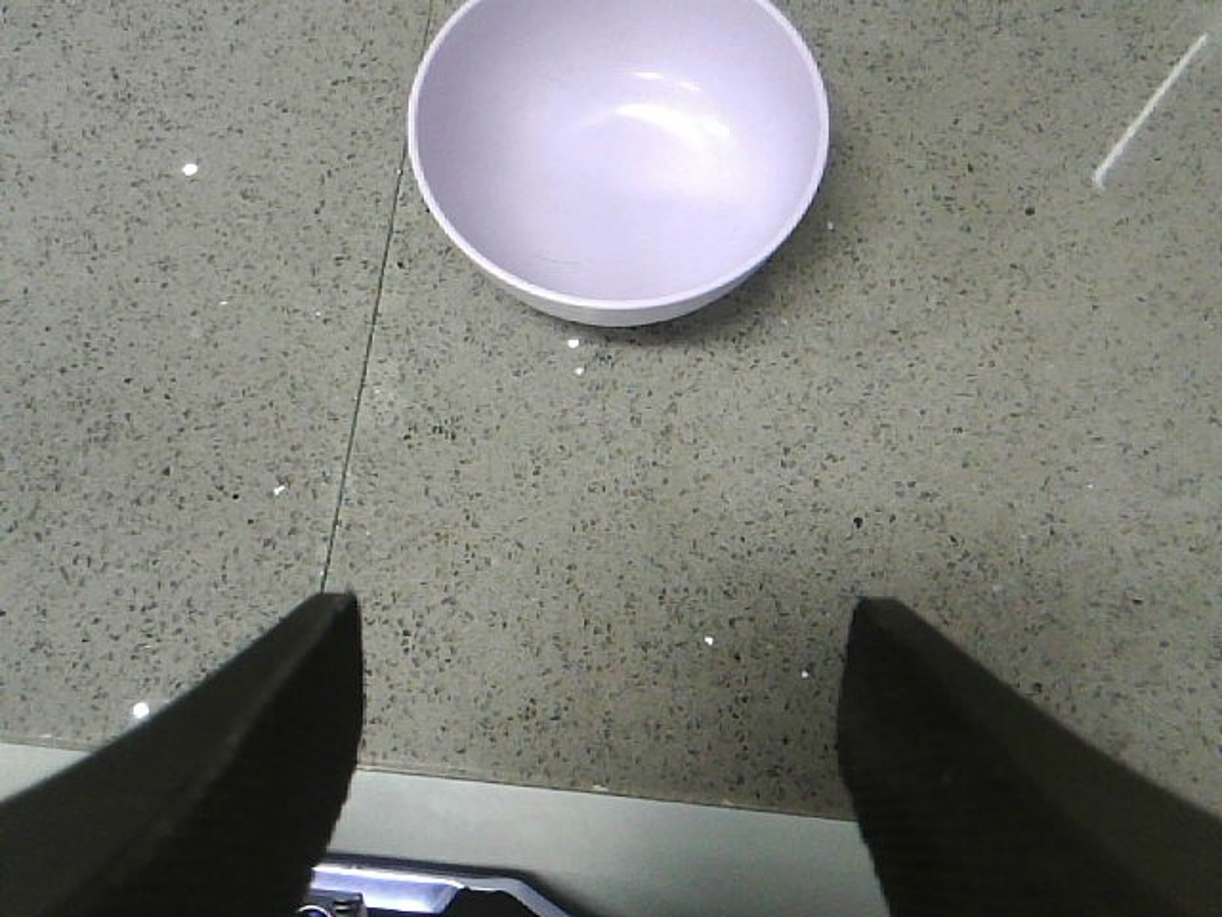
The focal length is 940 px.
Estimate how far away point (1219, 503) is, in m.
0.321
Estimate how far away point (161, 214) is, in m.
0.359
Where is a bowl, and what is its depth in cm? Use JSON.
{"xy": [617, 153], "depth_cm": 35.0}
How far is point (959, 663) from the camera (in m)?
0.099
